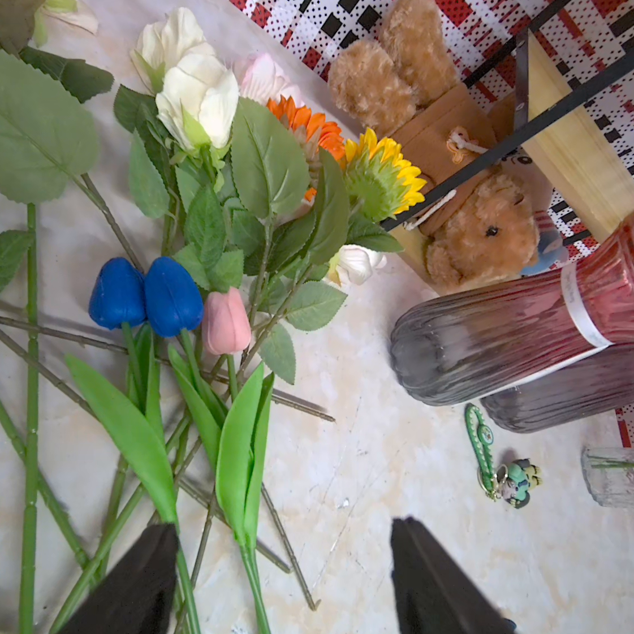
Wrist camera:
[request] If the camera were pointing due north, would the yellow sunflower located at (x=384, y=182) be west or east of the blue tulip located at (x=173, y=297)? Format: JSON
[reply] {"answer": "east"}
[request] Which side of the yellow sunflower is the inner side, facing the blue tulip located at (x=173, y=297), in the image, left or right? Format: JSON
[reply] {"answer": "left"}
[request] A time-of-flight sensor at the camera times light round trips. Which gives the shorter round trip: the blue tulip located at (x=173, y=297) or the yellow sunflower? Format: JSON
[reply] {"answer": "the blue tulip"}
